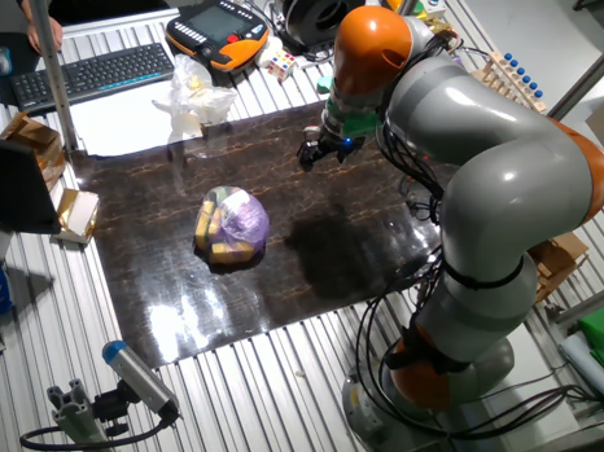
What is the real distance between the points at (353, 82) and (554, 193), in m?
0.428
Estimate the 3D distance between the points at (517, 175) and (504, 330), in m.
0.276
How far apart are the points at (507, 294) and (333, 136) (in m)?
0.512
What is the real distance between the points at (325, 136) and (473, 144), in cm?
42.1
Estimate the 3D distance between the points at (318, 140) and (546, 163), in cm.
58.3
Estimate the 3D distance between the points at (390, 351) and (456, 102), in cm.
42.9
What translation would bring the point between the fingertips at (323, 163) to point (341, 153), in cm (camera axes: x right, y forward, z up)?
4.1, -0.3, 2.3
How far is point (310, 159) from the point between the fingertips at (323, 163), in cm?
7.3
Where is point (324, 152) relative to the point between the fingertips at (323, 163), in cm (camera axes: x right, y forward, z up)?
-1.0, -8.4, 1.5
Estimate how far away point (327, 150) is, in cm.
125.7
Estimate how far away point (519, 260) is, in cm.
77.4
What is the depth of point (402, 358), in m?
0.973
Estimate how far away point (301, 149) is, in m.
1.264
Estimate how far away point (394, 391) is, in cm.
99.8
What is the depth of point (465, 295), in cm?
85.0
